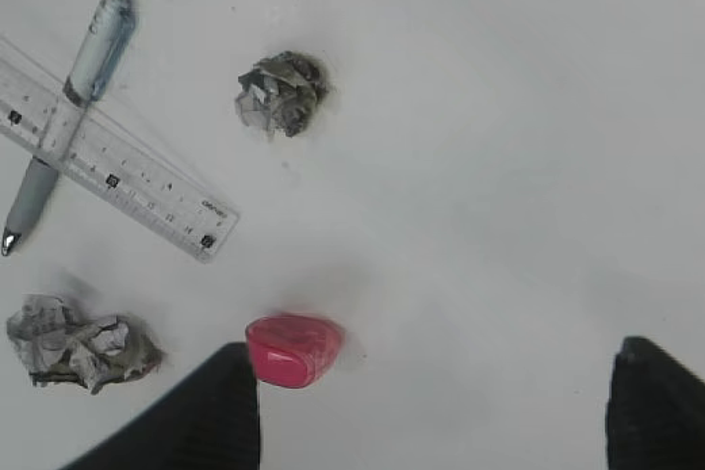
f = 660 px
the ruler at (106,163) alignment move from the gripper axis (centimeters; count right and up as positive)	(-15, -3)
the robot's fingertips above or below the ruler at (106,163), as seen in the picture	below
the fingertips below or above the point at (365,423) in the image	above
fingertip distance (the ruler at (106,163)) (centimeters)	25
